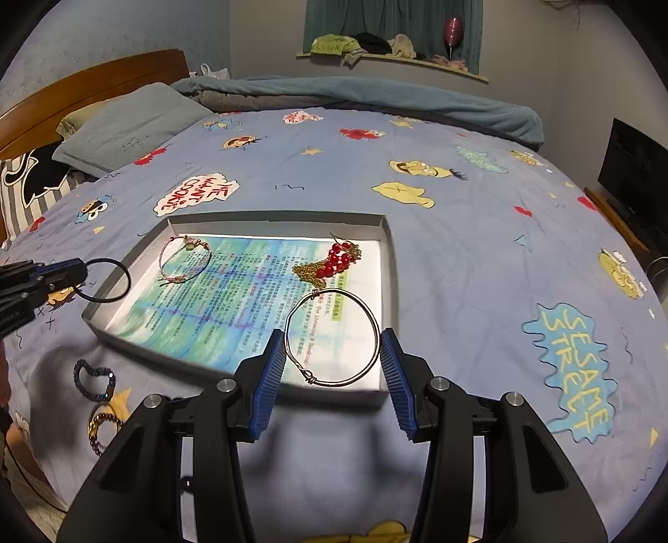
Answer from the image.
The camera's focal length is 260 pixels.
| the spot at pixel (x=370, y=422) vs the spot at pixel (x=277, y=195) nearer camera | the spot at pixel (x=370, y=422) |
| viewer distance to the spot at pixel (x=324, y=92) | 90.2 cm |
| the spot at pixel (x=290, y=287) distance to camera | 24.2 cm |
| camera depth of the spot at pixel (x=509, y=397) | 6.1 cm |
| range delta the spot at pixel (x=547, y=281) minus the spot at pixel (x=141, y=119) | -43.6 cm |
